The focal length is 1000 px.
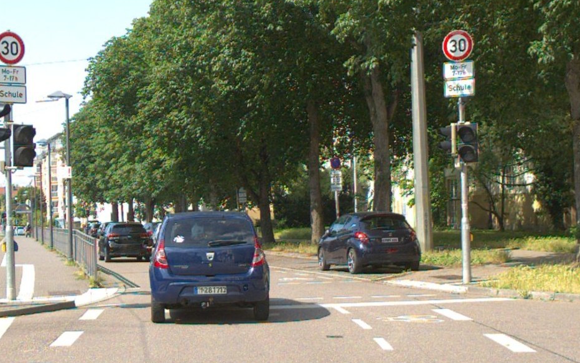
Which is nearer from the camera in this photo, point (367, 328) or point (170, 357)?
point (170, 357)

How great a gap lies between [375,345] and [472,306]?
4654mm

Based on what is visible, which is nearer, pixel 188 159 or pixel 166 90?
pixel 166 90

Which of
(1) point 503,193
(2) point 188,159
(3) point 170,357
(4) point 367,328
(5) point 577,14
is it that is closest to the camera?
(3) point 170,357

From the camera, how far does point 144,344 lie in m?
11.7

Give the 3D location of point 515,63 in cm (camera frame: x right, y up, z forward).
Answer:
(528, 263, 2429)

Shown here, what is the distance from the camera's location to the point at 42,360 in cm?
1045

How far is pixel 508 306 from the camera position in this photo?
15649 millimetres

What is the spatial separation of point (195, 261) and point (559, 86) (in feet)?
41.2

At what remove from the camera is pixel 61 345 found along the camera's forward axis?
11721mm

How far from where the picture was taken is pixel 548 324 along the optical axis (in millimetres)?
13396

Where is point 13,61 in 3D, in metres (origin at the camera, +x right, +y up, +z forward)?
(-5.11, 2.11, 18.27)

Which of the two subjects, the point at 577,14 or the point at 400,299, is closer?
the point at 400,299

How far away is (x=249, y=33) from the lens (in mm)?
30919

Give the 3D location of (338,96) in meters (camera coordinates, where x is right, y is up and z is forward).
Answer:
(1.87, 3.10, 39.11)

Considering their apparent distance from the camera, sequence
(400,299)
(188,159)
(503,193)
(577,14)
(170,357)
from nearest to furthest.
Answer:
(170,357), (400,299), (577,14), (188,159), (503,193)

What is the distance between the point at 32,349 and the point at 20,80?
8.14m

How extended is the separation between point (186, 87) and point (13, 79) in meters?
20.2

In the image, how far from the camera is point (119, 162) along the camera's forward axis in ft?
244

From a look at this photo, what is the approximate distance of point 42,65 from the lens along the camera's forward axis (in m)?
18.7

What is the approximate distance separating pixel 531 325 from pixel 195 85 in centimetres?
2123

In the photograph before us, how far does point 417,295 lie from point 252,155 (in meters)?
30.7

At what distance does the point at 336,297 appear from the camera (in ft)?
58.3
